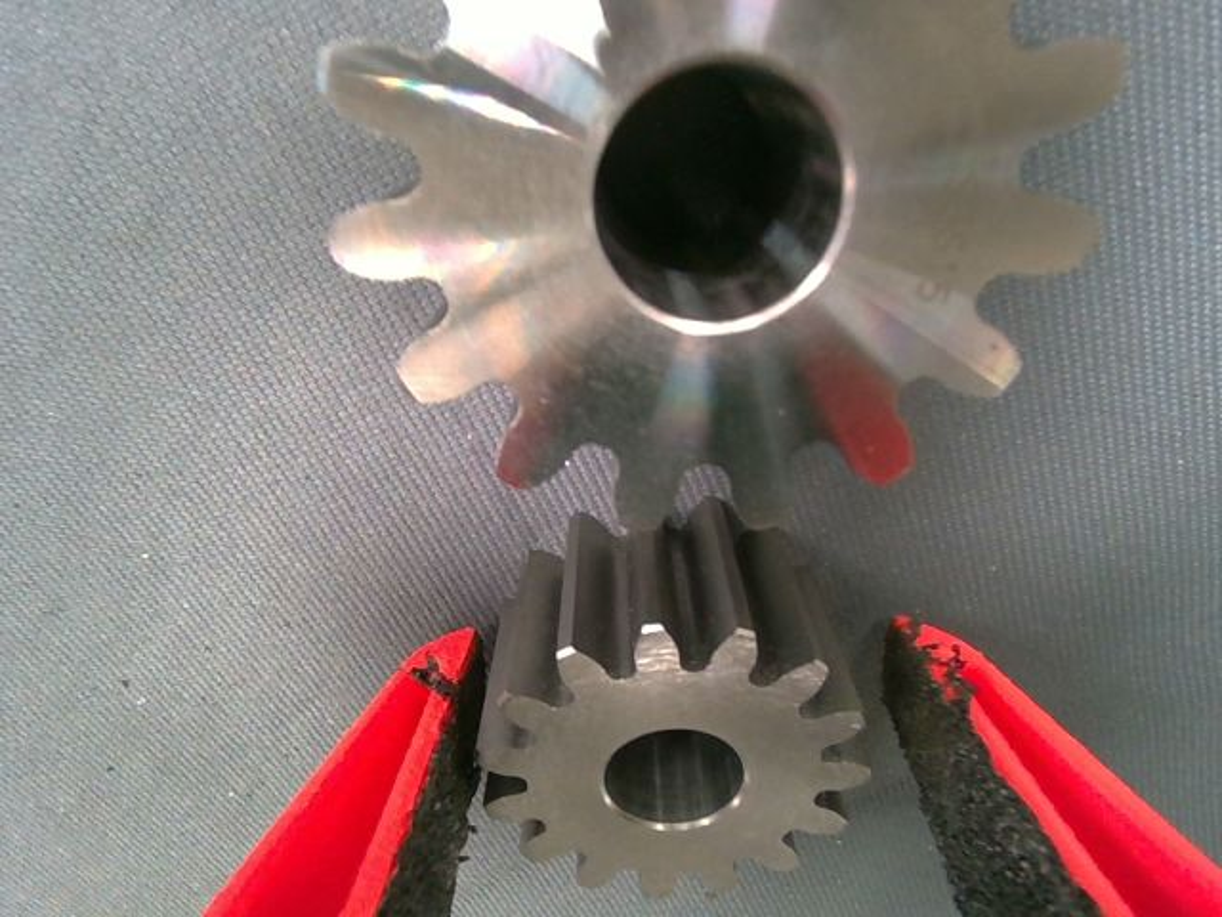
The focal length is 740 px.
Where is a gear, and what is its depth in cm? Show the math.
Pixel: (673, 705)
Endpoints: (482, 723), (850, 679)
Size in pixels = sqrt((850 - 482)^2 + (723 - 679)^2) = 371 px
Real size: about 3.9 cm
Depth = focal length * real size / size in pixels = 740 * 3.9 / 371 = 7.8 cm
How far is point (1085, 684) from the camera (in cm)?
10.7
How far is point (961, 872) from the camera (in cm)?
7.6
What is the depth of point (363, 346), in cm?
8.1
